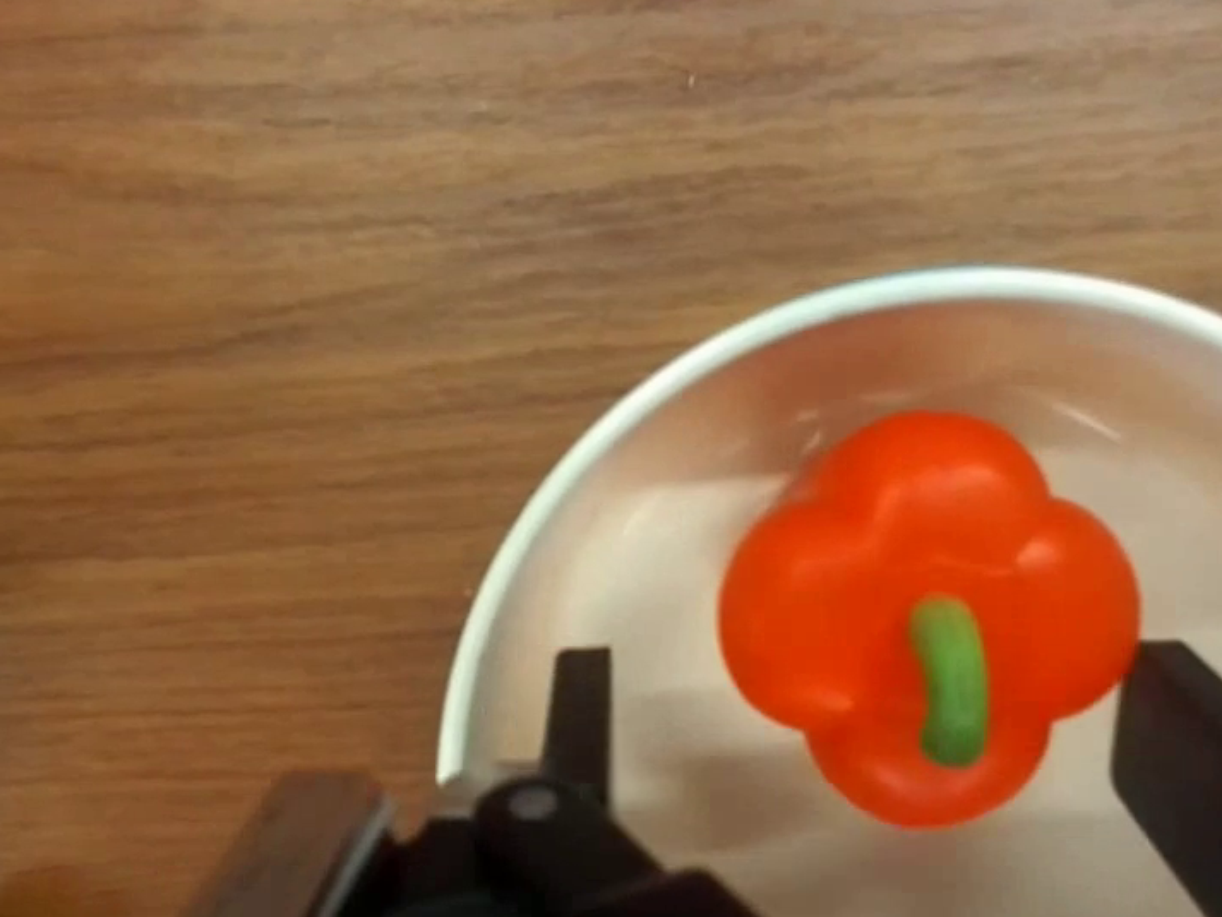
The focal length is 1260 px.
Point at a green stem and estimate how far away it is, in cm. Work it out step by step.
Pixel: (953, 681)
Opposite edges: (942, 596), (960, 767)
Span in pixels = sqrt((960 - 942)**2 + (767 - 596)**2) = 172 px
Real span ~ 2.1 cm
Depth = focal length * real span / span in pixels = 1260 * 2.1 / 172 = 15.4 cm
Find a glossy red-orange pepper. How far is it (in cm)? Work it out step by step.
Pixel: (845, 602)
Opposite edges: (792, 483), (1050, 735)
Span in pixels = sqrt((1050 - 792)**2 + (735 - 483)**2) = 361 px
Real span ~ 4.8 cm
Depth = focal length * real span / span in pixels = 1260 * 4.8 / 361 = 16.8 cm
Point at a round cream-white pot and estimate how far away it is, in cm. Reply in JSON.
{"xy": [1212, 491], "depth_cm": 17.8}
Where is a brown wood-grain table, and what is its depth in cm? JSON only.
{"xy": [158, 185], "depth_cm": 21.8}
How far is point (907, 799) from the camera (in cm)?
16.9
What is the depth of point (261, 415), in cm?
22.2
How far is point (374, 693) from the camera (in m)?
0.228
